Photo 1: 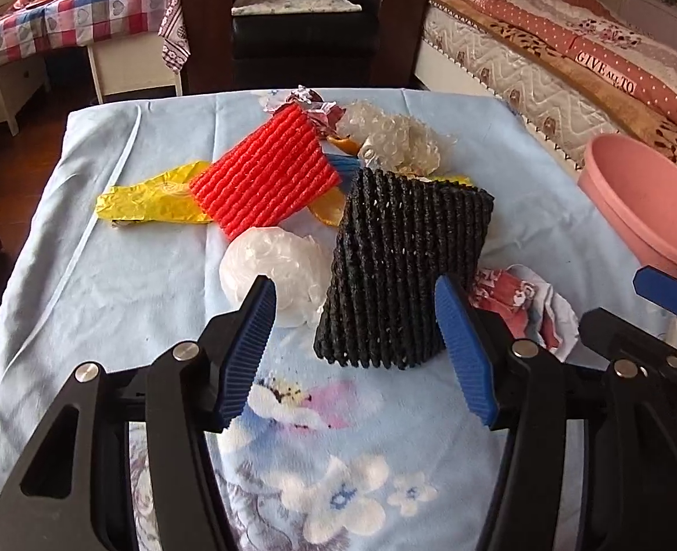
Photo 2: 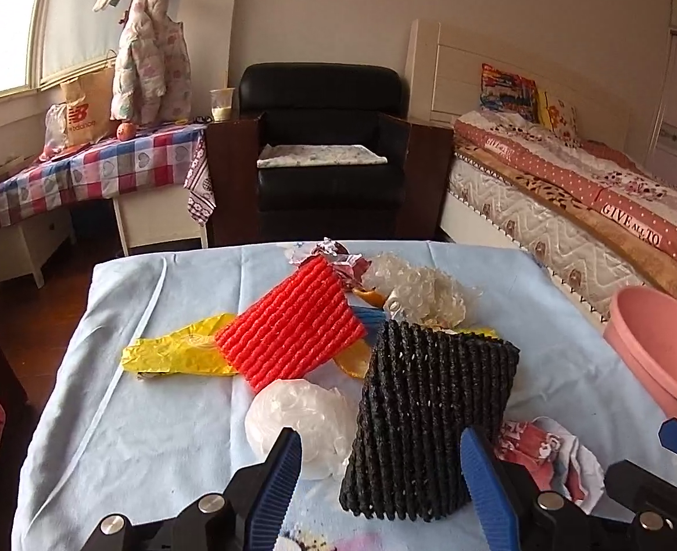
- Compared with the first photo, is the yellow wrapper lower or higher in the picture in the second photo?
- Lower.
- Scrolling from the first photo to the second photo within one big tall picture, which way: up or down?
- Up.
